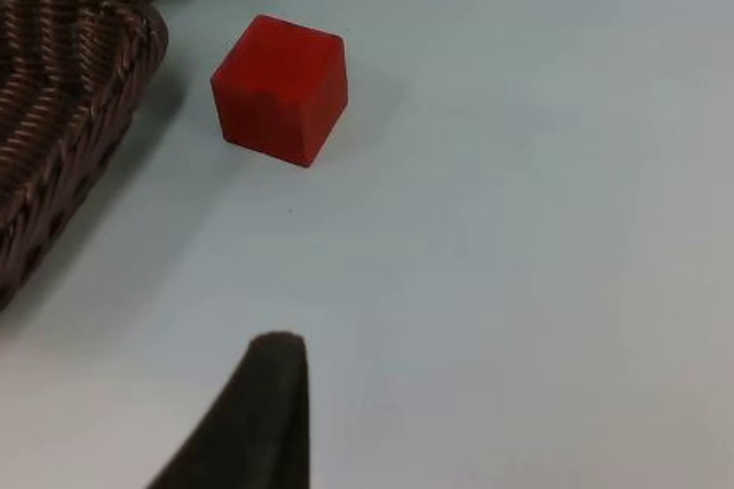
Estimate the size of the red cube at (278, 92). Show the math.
Real size ≈ 6.6 cm
Endpoints: (259, 151), (301, 26)
Size in pixels = √((301 - 259)² + (151 - 26)²) = 132 px
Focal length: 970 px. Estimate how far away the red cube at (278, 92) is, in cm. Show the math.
Depth = focal length · real size / size in pixels = 970 · 6.6 / 132 = 48.5 cm
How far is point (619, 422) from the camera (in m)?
0.398
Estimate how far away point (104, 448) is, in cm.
40.1
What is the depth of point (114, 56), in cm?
48.4
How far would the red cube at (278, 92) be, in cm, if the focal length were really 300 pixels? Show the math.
Depth = focal length · real size / size in pixels = 300 · 6.6 / 132 = 15.0 cm
